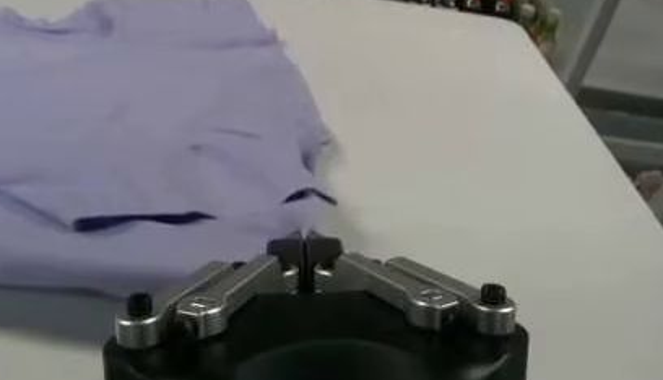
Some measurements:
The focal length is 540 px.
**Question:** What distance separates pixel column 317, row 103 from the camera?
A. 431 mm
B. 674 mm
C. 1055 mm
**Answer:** A.

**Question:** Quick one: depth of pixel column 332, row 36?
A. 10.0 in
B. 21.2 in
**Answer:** B.

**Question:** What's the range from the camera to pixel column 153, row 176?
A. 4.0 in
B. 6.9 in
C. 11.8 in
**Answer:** C.

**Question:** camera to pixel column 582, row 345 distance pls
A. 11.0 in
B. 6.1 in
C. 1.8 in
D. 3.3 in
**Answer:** A.

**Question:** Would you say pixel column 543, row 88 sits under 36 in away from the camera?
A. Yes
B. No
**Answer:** A.

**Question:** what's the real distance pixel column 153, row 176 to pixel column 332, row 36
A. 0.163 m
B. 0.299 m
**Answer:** B.

